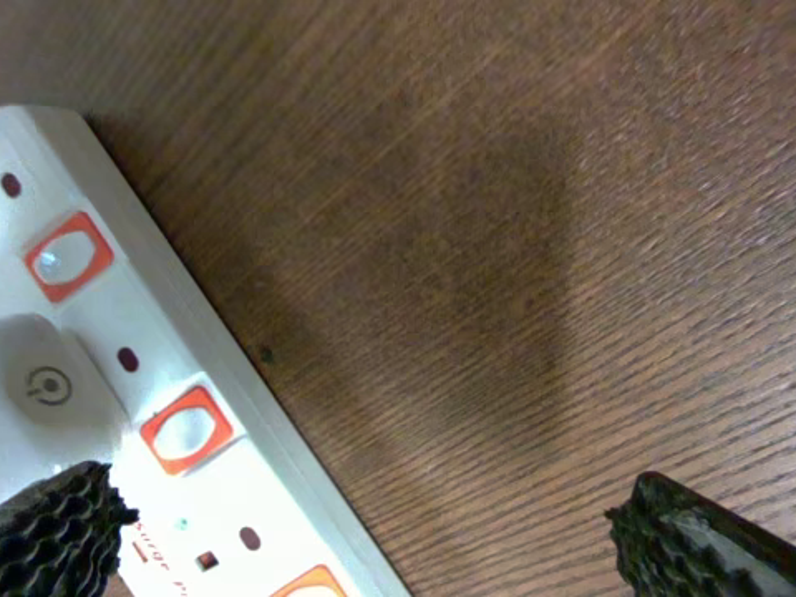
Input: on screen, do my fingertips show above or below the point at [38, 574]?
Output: above
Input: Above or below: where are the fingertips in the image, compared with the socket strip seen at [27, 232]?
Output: below
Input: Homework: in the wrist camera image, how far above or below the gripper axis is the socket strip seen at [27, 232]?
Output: 2.7 cm up
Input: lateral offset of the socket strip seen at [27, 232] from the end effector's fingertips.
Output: 9.4 cm to the left
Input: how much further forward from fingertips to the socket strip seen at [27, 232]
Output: approximately 6.5 cm
